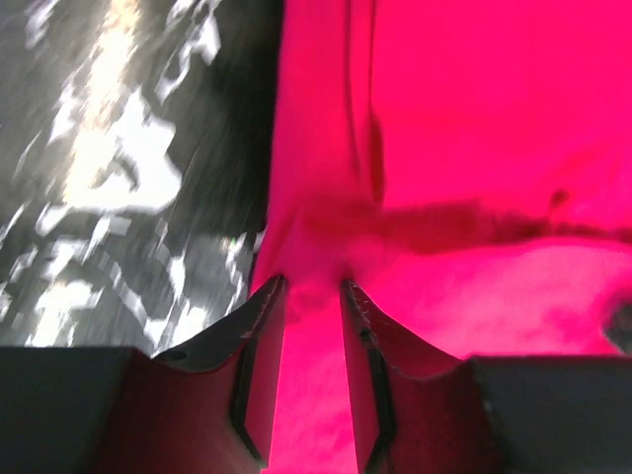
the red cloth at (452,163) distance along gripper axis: 0.032 metres
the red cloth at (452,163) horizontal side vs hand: right
